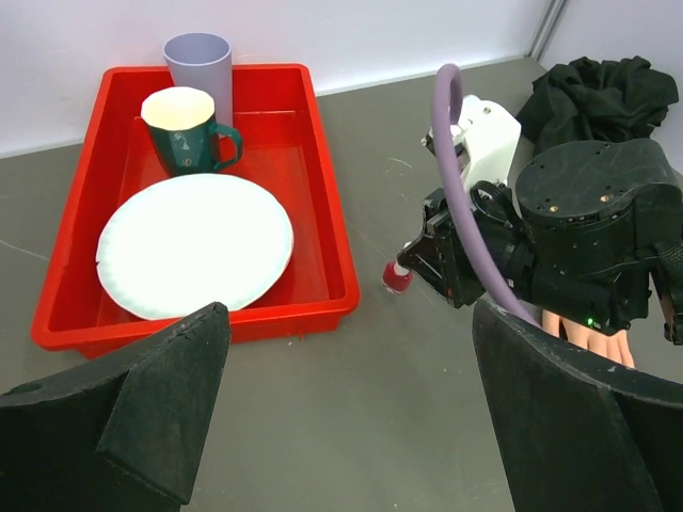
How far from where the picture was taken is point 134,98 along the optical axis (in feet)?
2.009

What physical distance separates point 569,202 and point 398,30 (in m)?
0.648

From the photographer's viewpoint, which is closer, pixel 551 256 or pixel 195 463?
pixel 195 463

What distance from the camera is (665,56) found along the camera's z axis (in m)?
0.692

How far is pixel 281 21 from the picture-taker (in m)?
0.634

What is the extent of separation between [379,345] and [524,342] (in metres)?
0.360

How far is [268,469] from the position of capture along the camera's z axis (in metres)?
0.375

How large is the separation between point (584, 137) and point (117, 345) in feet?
2.335

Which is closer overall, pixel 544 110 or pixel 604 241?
pixel 604 241

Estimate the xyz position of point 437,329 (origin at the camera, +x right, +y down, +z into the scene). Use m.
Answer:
(0.102, 0.082, 0.475)

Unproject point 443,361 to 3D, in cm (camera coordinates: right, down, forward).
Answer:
(10.5, 11.3, 45.2)

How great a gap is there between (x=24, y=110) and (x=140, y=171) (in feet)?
0.603

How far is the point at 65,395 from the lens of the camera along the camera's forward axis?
0.068 m

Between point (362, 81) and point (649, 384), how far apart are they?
2.543 feet

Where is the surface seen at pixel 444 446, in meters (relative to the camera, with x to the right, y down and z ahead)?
(0.094, 0.183, 0.399)

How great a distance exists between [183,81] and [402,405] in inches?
18.88

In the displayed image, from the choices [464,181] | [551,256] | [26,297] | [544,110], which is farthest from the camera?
[544,110]

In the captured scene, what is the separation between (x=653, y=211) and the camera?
0.195 m

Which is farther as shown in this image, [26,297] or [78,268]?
[26,297]

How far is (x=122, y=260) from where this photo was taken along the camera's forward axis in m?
0.441

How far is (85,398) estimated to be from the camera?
0.231ft

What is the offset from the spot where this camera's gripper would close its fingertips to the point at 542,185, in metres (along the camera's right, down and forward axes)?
(0.100, -0.056, 0.065)

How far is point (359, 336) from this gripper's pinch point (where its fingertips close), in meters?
0.320

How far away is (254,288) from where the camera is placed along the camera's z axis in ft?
1.422

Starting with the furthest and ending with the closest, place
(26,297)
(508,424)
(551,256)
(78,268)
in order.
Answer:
(26,297) > (78,268) > (551,256) > (508,424)

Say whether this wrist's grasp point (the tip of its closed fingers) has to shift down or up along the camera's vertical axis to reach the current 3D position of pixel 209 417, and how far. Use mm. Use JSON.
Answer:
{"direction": "down", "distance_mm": 32}

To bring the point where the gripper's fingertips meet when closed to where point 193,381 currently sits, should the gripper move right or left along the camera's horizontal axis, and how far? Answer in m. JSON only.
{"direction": "left", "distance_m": 0.044}
